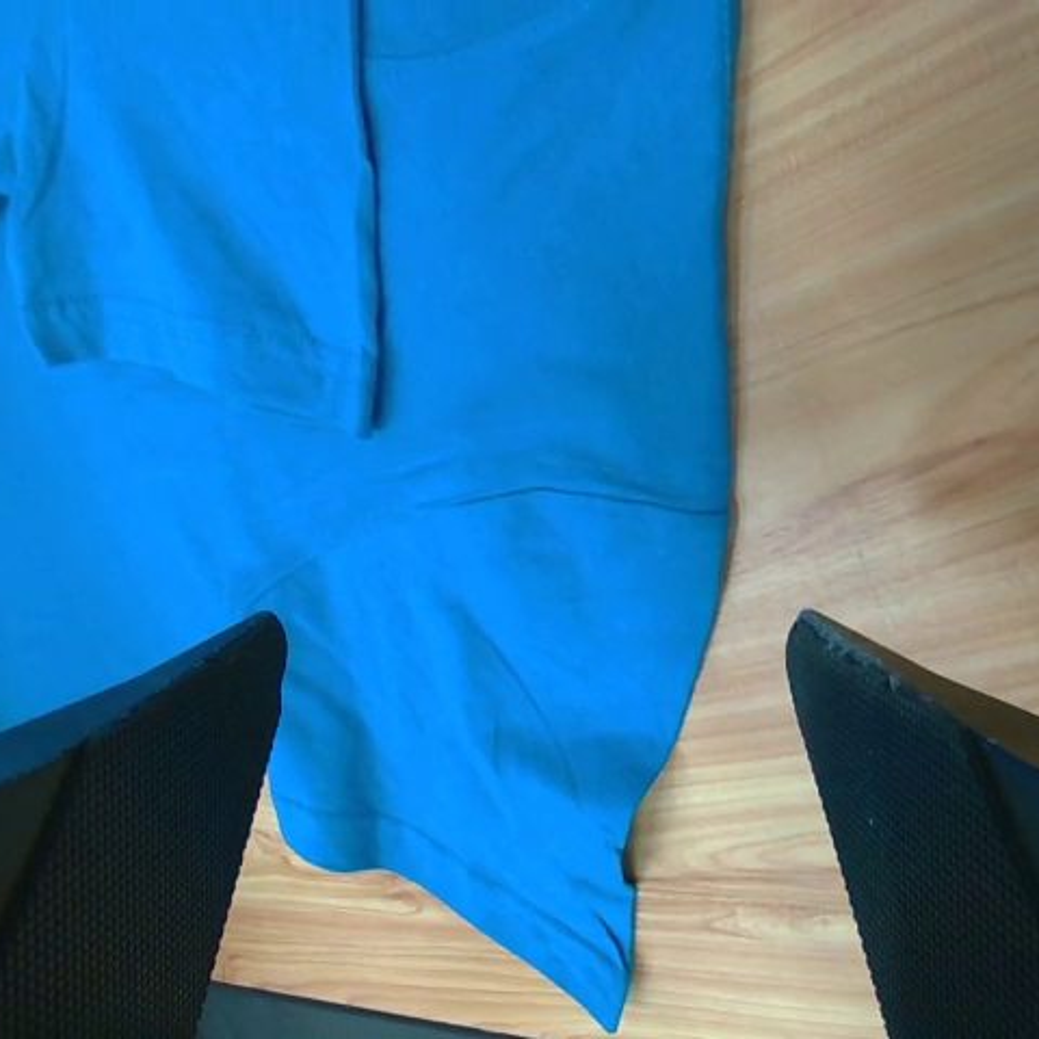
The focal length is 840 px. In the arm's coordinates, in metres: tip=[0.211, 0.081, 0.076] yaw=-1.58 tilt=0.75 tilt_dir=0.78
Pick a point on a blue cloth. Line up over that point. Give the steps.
Blue cloth: at (490, 572)
Going straight down, the gripper lands at: (686, 523)
Offset right in the picture ≈ -0.059 m
Offset up in the picture ≈ -0.028 m
Picture right, in the arm's axes = (cos(yaw), sin(yaw)) = (cos(-1.58), sin(-1.58)) = (-0.009, -1.000)
Picture up, in the arm's axes = (-sin(yaw), cos(yaw)) = (1.000, -0.009)
Move = offset right · picture right + offset up · picture up = -0.059 · (-0.009, -1.000) + (-0.028) · (1.000, -0.009) = (-0.027, 0.059) m
Target = tip + move = (0.211, 0.081) + (-0.027, 0.059) = (0.184, 0.140) m
Length of the move = √((-0.027)² + 0.059²) = 0.065 m
Lined up before moving (within 0.02 m)? 0.065 ≥ 0.02, so no
